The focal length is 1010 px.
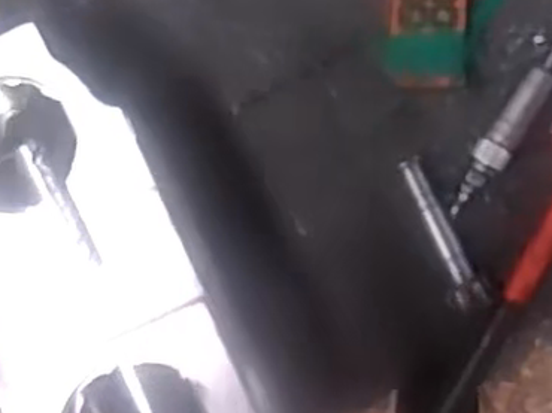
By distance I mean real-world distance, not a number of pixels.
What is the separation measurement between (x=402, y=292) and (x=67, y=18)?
425 millimetres

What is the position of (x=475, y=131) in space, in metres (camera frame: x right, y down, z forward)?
(0.188, -0.071, 0.967)

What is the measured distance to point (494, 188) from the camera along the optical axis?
0.985m

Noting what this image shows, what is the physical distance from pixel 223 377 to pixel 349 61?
0.333 meters

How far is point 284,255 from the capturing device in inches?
39.01

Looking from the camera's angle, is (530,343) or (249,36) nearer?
(249,36)

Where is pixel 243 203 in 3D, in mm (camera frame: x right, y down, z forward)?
(-32, -3, 993)

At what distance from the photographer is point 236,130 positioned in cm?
99.1

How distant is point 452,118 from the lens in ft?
3.241

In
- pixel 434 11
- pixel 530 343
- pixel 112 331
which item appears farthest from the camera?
pixel 530 343

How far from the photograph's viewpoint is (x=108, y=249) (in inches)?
33.51

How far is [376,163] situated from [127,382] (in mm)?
319

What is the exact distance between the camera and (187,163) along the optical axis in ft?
3.262

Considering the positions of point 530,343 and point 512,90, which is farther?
point 530,343

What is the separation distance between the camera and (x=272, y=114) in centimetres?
98.8

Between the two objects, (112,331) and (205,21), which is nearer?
(112,331)

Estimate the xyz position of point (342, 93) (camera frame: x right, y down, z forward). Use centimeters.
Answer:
(6.4, -10.9, 97.8)

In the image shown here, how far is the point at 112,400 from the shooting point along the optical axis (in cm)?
87.4

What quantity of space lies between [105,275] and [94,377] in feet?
0.294

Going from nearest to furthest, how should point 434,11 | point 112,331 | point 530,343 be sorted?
point 112,331 → point 434,11 → point 530,343

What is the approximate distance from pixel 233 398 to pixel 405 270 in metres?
0.252

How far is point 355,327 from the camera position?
1.001 metres
